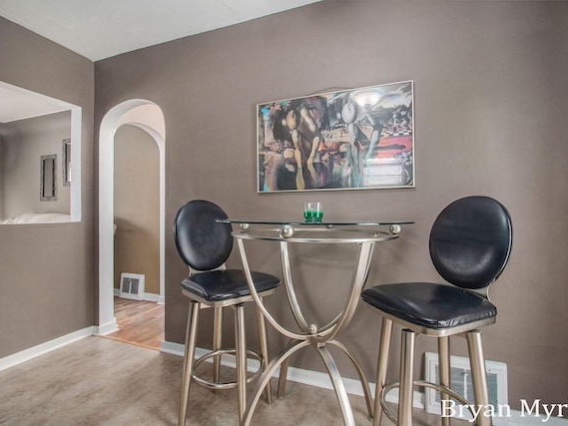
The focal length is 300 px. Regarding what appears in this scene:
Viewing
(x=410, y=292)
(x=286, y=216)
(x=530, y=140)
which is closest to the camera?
(x=410, y=292)

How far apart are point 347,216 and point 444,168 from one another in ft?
2.14

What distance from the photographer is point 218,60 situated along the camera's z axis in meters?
2.39

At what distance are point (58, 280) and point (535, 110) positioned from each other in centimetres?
374

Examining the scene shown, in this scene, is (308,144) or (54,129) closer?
(308,144)

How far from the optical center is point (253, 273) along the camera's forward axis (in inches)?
68.9

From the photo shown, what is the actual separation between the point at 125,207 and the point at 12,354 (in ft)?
7.21

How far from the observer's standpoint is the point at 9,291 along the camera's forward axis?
7.78ft

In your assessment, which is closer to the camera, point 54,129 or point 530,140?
point 530,140

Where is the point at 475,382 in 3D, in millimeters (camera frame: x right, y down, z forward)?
(720, 637, 1093)

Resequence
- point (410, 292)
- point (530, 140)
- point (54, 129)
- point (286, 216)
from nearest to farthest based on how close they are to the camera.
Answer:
point (410, 292)
point (530, 140)
point (286, 216)
point (54, 129)

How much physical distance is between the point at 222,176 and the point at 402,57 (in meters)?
1.51

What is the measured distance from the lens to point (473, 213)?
1341 mm

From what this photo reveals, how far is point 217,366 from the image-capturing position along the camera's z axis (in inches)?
78.3

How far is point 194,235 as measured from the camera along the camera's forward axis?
5.87ft

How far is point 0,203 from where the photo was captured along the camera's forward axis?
417 centimetres

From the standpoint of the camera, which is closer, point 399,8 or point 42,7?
point 399,8

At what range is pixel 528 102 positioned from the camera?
1.59 meters

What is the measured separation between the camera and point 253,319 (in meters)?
2.26

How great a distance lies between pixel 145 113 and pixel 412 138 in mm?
3258

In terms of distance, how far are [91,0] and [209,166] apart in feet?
4.43

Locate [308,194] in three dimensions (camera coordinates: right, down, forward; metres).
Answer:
(0.18, -0.13, 2.08)

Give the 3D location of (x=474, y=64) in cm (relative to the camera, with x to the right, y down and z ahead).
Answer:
(111, -86, 169)
